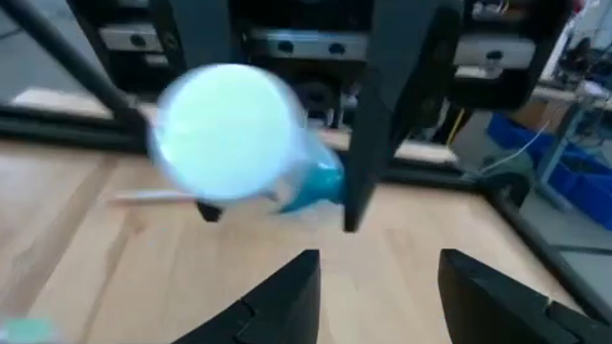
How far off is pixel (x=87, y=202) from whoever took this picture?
44.7 centimeters.
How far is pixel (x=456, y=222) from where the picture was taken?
55.2 centimeters.
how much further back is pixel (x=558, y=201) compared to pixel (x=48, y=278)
232.4 centimeters.
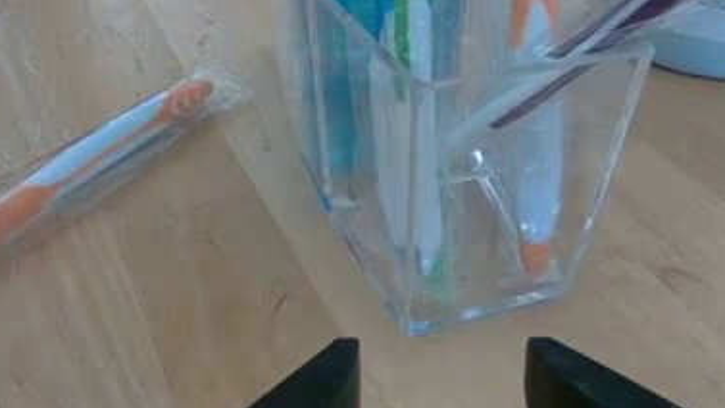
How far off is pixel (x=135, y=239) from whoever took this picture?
20.2 centimeters.
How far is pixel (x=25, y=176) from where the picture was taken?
22.7 centimeters.
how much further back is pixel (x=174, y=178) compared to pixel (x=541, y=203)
6.3 centimeters.
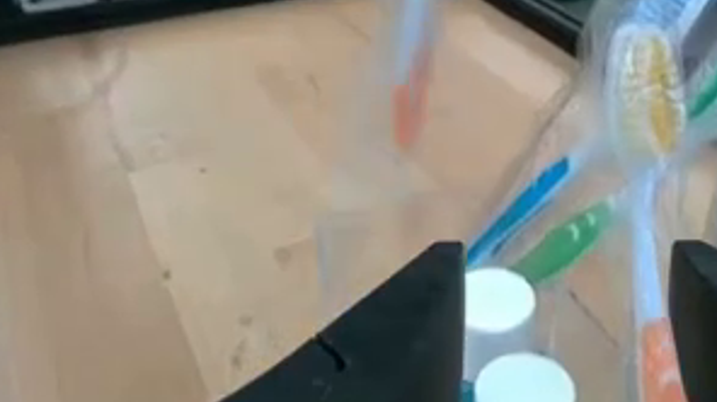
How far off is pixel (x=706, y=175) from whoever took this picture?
40.5 centimeters.
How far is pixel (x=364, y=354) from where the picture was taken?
7.3 centimeters.
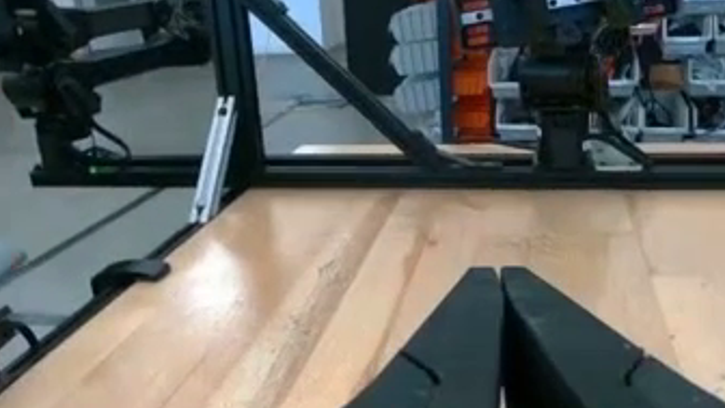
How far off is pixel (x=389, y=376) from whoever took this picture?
7.0 centimeters.
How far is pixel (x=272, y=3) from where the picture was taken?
75.1 centimeters.
